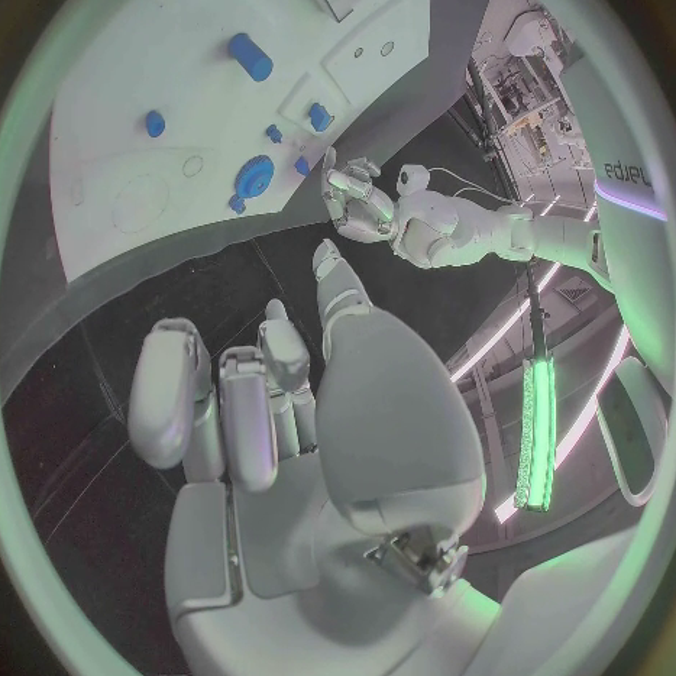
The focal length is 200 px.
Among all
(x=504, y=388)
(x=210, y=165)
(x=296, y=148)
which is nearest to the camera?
(x=210, y=165)

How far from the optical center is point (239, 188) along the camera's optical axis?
0.219 metres

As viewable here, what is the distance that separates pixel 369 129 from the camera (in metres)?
0.328

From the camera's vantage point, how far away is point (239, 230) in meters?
0.342

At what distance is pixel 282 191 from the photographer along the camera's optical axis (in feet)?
1.122

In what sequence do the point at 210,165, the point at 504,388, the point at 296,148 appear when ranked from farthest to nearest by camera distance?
the point at 504,388 → the point at 296,148 → the point at 210,165

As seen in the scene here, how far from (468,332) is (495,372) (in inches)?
85.41

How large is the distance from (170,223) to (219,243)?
5.83 inches

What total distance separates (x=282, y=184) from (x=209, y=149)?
0.194 meters

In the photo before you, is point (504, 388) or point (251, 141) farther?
point (504, 388)

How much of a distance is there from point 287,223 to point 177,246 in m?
0.333

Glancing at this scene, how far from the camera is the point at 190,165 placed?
5.41 inches

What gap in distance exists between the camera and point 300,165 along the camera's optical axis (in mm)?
282

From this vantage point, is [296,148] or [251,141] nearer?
[251,141]

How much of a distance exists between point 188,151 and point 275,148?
13.3 cm

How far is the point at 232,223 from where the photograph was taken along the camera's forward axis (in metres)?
0.302

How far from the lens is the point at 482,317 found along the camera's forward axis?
3.894 ft

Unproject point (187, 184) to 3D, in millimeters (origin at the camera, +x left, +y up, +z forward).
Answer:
(169, 139, 154)

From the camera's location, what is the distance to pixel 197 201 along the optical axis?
0.620ft

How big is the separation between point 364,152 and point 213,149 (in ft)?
1.350

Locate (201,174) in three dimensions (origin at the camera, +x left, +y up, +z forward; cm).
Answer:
(15.5, 15.0, 16.0)

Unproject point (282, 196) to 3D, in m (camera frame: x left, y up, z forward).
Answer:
(0.114, 0.237, 0.356)

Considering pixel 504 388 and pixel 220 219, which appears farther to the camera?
pixel 504 388
